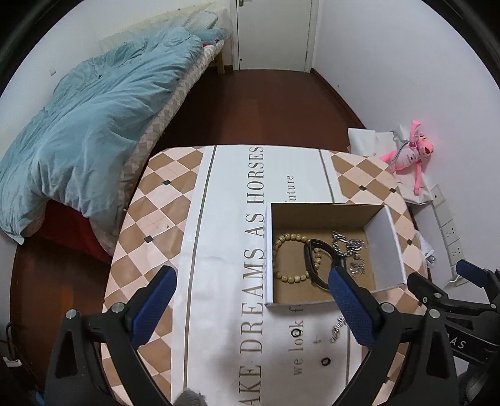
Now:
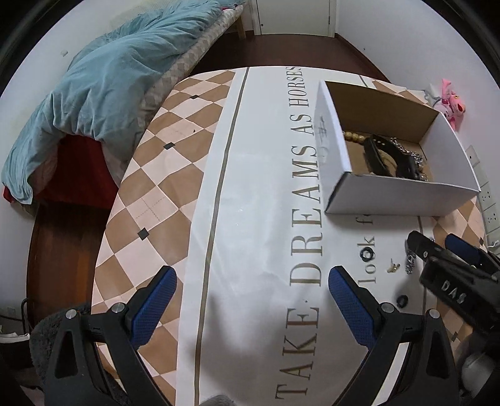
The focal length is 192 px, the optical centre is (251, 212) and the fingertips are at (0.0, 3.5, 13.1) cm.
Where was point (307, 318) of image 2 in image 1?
[253, 371]
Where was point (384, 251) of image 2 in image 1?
[311, 330]
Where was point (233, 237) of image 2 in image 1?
[202, 321]
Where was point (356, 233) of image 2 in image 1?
[288, 318]
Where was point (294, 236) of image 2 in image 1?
[243, 322]
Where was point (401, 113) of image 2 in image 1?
[344, 214]
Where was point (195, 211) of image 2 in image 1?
[174, 301]
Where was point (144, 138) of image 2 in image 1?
[126, 223]
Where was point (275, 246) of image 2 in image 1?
[230, 329]
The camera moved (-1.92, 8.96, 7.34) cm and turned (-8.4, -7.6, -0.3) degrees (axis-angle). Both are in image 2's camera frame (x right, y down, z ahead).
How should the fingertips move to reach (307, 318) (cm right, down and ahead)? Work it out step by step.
In image 1: (253, 371)
Lens distortion: too large to triangulate
Depth by eye ≈ 13.9 cm
Right of the camera ≈ 4.7 cm
Down from the camera ≈ 8.9 cm
From the fingertips = (right, down, depth) - fingertips = (4.7, 8.9, 13.9) - (0.0, 3.5, 13.1) = (4.7, 5.4, 0.8) cm
Between the fingers? no
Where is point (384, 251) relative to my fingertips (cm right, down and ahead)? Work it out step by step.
In image 1: (311, 330)
Lens distortion: too large to triangulate
Depth by eye ≈ 15.0 cm
Right of the camera ≈ 12.9 cm
Down from the camera ≈ 3.8 cm
From the fingertips = (right, down, depth) - fingertips = (12.9, 3.8, 15.0) - (0.0, 3.5, 13.1) = (12.9, 0.3, 1.9) cm
Between the fingers? no
